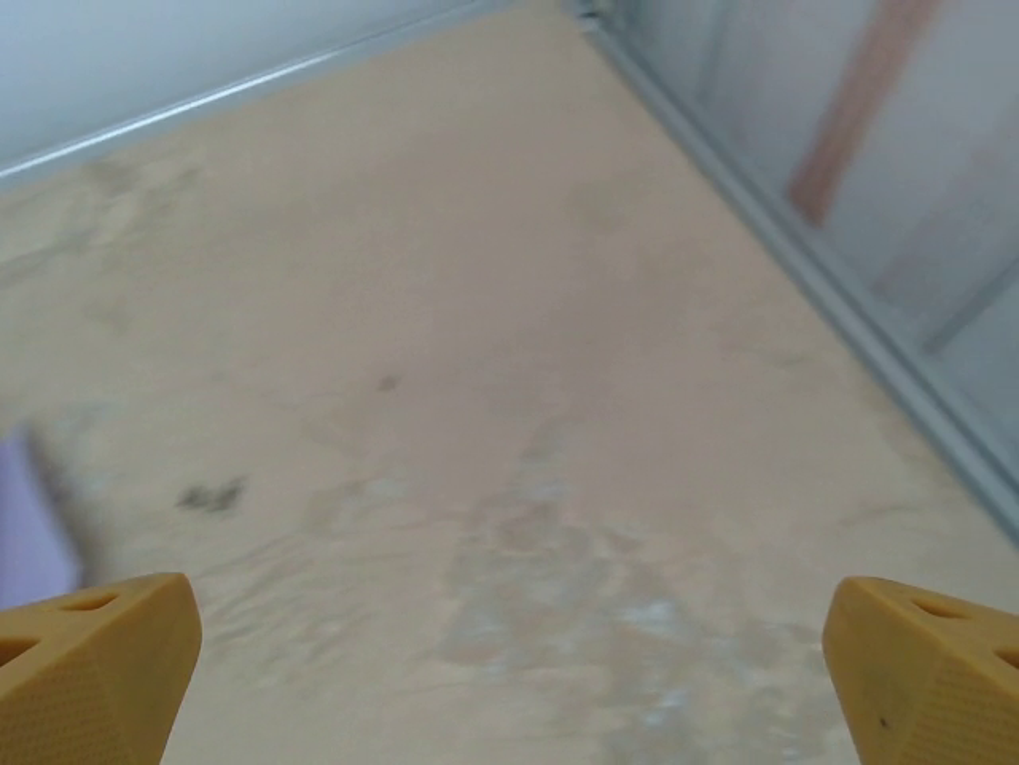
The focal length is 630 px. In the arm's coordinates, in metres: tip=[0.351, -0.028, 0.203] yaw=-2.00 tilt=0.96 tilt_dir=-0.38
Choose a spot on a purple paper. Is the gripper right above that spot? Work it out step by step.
Purple paper: pixel (40, 564)
Where the gripper would land: (544, 675)
Error right in the image ≈ -0.225 m
Error up in the image ≈ 0.042 m
Image right, in the arm's axes = (cos(yaw), sin(yaw)) = (cos(-2.00), sin(-2.00)) = (-0.416, -0.909)
Image up, in the arm's axes = (-sin(yaw), cos(yaw)) = (0.909, -0.416)
Move = error right * image right + error up * image up = -0.225 * (-0.416, -0.909) + 0.042 * (0.909, -0.416) = (0.132, 0.187) m
Target = tip + move = (0.351, -0.028) + (0.132, 0.187) = (0.483, 0.159) m
Distance to move = sqrt(0.132^2 + 0.187^2) = 0.229 m
Lined up (within 0.02 m)? 0.229 >= 0.02, so no
